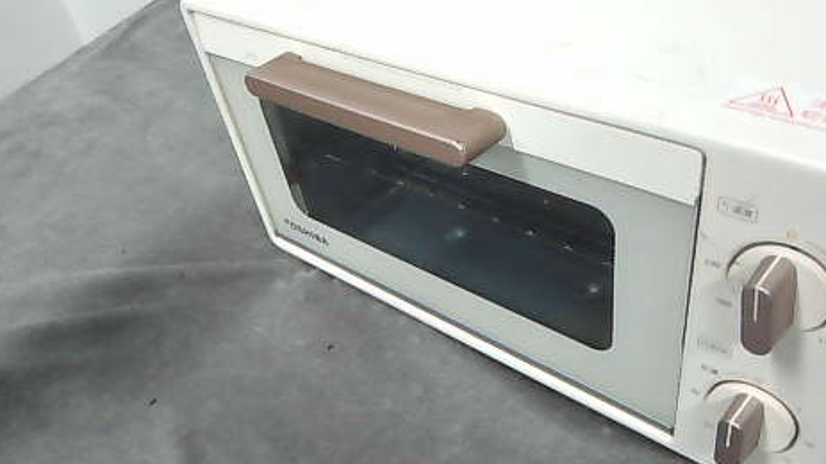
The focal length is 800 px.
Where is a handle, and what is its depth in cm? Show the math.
Location: (448, 134)
Opposite edges: (366, 137), (381, 85)
Apparent size = sqrt((381 - 366)^2 + (137 - 85)^2) = 54 px
Real size ≈ 2.4 cm
Distance = focal length * real size / apparent size = 800 * 2.4 / 54 = 35.6 cm
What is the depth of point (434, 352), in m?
0.50
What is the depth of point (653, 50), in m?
0.30
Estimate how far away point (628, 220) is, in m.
0.31
